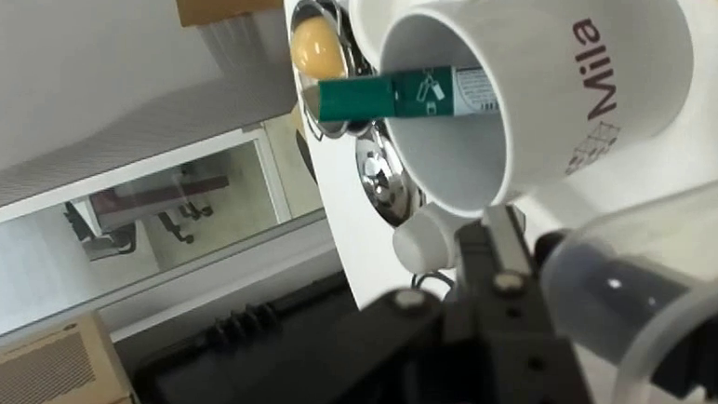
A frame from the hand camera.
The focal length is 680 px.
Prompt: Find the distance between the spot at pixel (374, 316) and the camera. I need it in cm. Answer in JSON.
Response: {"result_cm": 12.1}

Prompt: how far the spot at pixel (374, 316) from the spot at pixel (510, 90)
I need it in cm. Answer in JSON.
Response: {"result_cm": 13.3}

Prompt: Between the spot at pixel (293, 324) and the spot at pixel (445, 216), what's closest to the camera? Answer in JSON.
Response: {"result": "spot at pixel (445, 216)"}

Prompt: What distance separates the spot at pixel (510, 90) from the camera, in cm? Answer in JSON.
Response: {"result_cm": 22.9}

